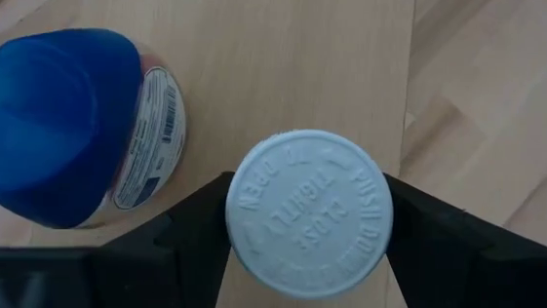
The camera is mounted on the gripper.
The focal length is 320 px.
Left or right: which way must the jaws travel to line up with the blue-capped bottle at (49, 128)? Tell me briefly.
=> Compared with the jaws, the blue-capped bottle at (49, 128) is off to the left.
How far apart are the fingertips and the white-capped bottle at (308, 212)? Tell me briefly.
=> Right now, the white-capped bottle at (308, 212) is 24 millimetres from the gripper tips.
